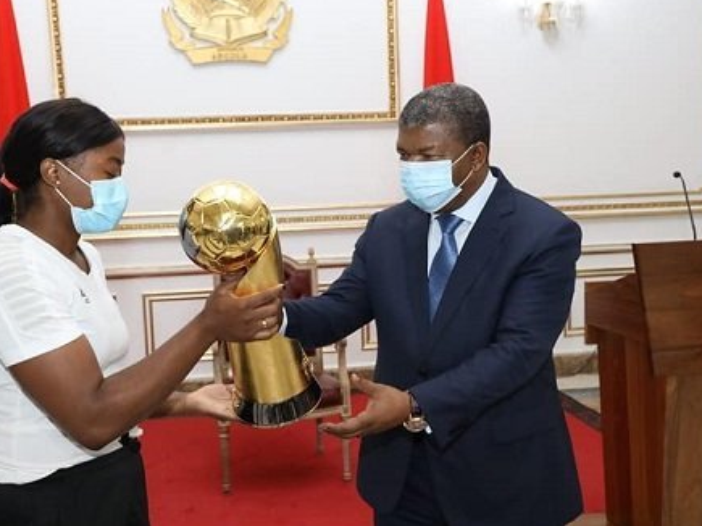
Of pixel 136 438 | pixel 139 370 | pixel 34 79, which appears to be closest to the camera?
pixel 139 370

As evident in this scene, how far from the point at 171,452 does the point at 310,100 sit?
210cm

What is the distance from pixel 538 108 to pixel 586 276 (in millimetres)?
1065

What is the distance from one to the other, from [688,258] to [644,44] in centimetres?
327

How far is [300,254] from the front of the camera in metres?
5.03

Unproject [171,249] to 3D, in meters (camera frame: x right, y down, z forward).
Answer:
(-1.02, -0.08, 4.91)

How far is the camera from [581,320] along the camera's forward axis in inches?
213

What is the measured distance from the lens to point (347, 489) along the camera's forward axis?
3704mm

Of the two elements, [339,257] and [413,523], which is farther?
[339,257]

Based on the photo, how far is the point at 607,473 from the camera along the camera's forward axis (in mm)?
2945

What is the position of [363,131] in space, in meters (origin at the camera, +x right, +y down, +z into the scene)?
(0.07, -0.76, 5.04)

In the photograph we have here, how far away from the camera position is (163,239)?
4.89 meters

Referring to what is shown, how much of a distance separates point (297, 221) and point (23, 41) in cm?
178

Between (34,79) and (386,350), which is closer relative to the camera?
(386,350)

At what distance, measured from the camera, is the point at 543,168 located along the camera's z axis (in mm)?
5264

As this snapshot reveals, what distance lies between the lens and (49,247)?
1.49 m

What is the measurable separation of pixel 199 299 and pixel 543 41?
8.25 feet

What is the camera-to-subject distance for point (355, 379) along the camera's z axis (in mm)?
1552

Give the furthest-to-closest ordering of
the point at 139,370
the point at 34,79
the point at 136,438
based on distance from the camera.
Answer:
1. the point at 34,79
2. the point at 136,438
3. the point at 139,370

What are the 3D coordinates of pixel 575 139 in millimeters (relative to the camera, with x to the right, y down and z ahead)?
(1345, -740, 5277)

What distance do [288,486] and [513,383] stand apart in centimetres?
231

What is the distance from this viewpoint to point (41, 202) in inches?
60.3

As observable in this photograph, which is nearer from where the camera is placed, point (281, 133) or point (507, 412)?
point (507, 412)
